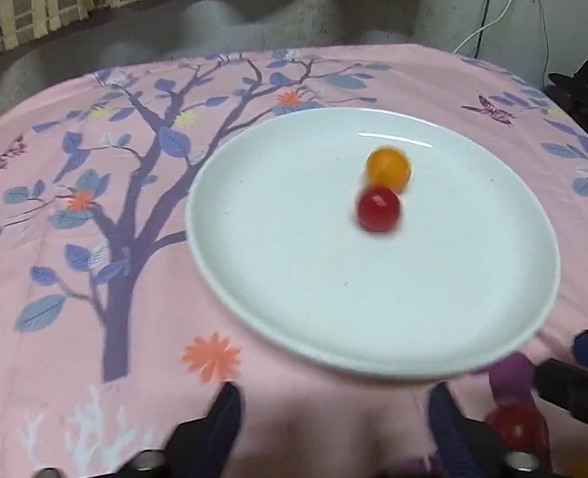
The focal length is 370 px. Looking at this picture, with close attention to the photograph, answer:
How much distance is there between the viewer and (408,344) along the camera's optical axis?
0.19 metres

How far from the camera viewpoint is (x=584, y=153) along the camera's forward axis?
346 millimetres

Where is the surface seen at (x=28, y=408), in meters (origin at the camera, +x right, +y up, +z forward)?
(-0.167, -0.092, 0.162)

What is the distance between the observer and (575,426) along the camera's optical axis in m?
0.15

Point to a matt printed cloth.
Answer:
[13,324]

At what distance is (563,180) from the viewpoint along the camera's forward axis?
314 millimetres

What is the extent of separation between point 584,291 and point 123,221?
0.37 meters

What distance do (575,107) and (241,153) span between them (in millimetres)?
1153

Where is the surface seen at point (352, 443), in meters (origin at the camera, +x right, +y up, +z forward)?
(0.027, -0.099, 0.157)

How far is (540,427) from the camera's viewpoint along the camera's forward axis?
13.9cm

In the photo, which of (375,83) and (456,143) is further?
(375,83)

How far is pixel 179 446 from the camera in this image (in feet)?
0.25

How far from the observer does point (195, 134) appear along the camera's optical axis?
34.6 centimetres

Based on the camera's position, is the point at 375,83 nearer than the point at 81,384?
No

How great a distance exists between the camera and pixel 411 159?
0.31 m

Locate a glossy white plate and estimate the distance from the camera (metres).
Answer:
[280,288], 0.217 metres

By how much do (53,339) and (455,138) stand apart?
35.7cm

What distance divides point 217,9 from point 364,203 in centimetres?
82.4

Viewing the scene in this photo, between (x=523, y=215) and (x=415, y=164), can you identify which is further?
(x=415, y=164)
